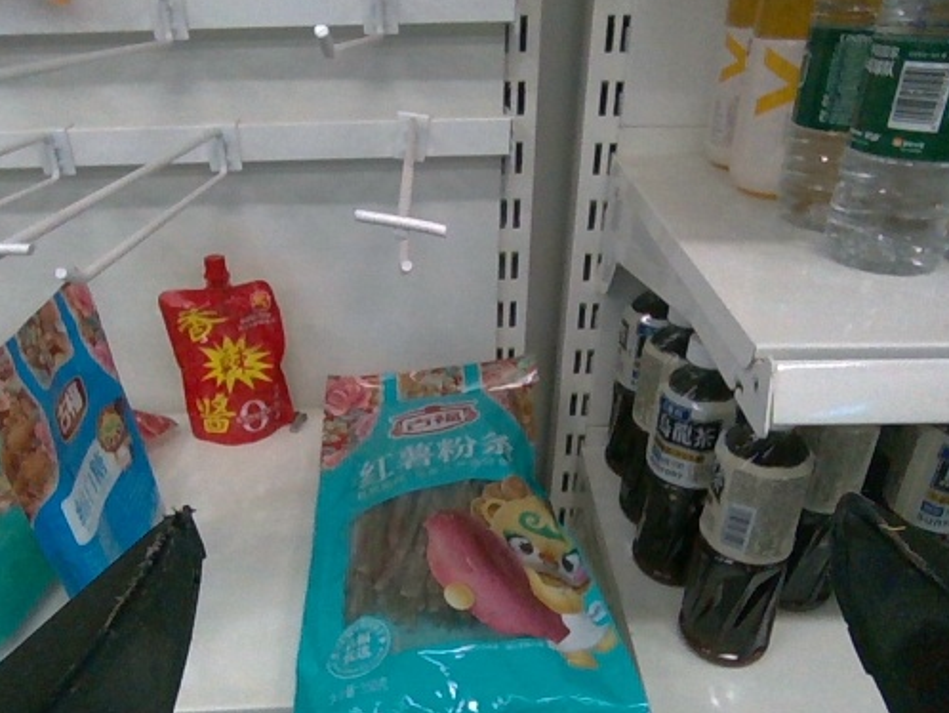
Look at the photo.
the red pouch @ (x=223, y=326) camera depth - 65.4 cm.
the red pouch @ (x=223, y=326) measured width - 9.3 cm.
